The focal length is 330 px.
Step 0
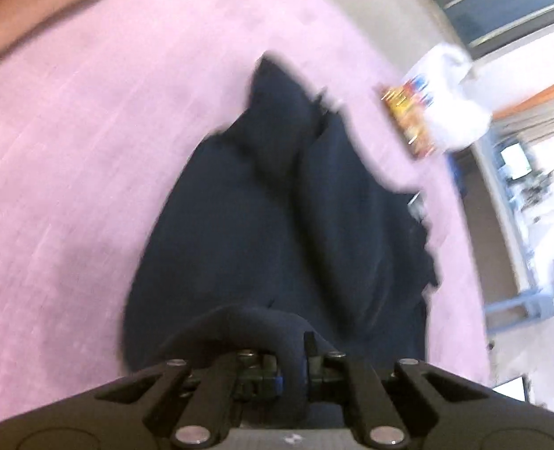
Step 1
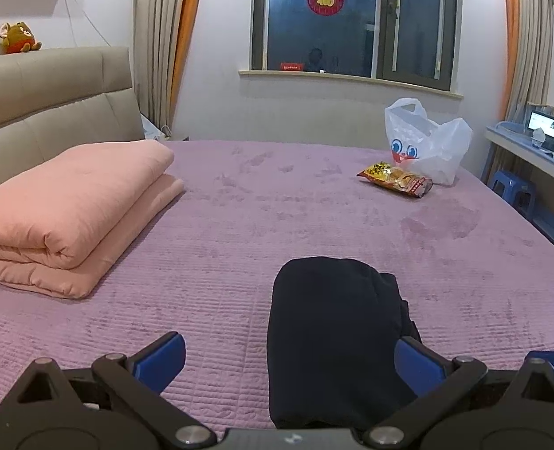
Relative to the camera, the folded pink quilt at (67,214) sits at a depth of 610 mm.
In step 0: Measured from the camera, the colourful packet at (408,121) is 883 mm away.
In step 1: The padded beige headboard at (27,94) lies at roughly 942 mm from the camera.
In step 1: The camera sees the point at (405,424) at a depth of 58 mm.
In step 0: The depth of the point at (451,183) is 1246 mm.
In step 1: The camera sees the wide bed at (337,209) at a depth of 1009 mm.
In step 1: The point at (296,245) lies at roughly 818 mm from the camera.
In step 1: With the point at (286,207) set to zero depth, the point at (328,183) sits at 206 mm.
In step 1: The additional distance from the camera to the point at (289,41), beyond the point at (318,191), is 999 mm.
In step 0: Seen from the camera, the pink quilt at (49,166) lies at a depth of 219 mm.
